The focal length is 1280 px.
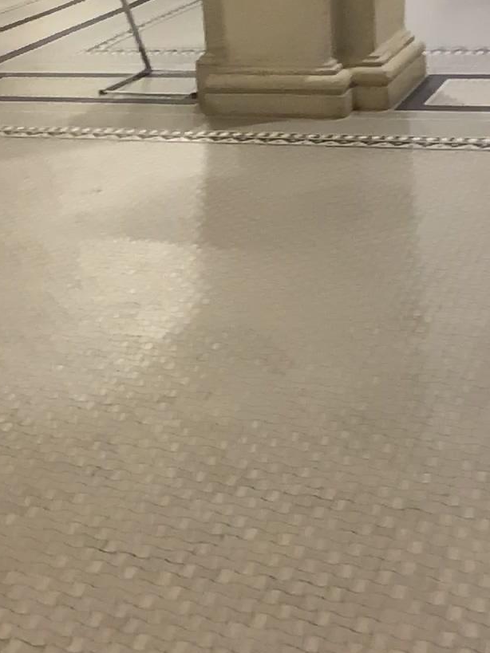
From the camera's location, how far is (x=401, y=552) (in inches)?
105

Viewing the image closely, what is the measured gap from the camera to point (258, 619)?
2.50 meters

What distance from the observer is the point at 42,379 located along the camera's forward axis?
3549 millimetres

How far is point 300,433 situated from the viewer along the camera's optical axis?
10.4ft

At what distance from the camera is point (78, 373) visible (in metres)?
3.57

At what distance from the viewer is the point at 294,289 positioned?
405 cm

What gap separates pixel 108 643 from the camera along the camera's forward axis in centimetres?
246

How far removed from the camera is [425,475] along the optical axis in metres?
2.95

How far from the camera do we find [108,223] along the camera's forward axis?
15.6 ft

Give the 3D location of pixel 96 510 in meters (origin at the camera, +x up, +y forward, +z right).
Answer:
(-0.41, 2.89, -0.33)
